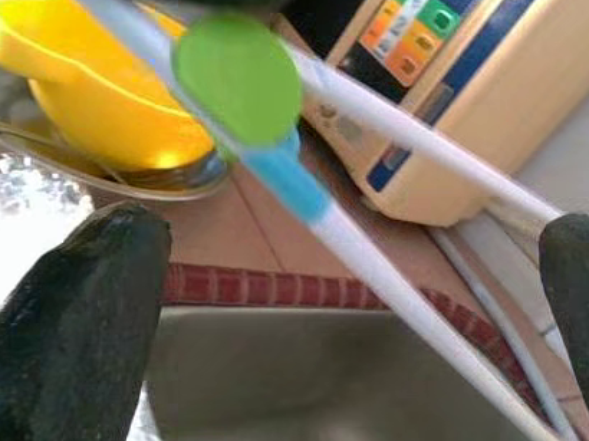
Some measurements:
**Question:** What's the range from the camera to the spot at pixel <178, 158>?
**Answer:** approximately 28.5 centimeters

**Question:** i need the depth for the small metal bowl seen at <151, 175>
**Answer:** approximately 28.7 centimeters

**Question:** From this vantage point, how far off is the green disc seen at <236, 78>?
**Answer:** approximately 10.0 centimeters

**Question:** Which of the two, the spot at pixel <529, 40> or the spot at pixel <86, 375>, is further from the camera?
**Answer:** the spot at pixel <529, 40>

**Question:** I want the depth gap: how far behind the spot at pixel <582, 234> is the spot at pixel <352, 336>?
**Answer:** approximately 29.7 centimeters

**Question:** Where along the depth axis is the spot at pixel <525, 378>, counting from the camera?
**Answer:** approximately 40.3 centimeters

**Question:** Estimate the camera's range to the spot at pixel <515, 372>.
**Answer:** approximately 40.7 centimeters

**Question:** I need the actual distance from the green disc seen at <236, 78> to the spot at pixel <529, 40>, not the on-screen one.
**Answer:** approximately 30.7 centimeters

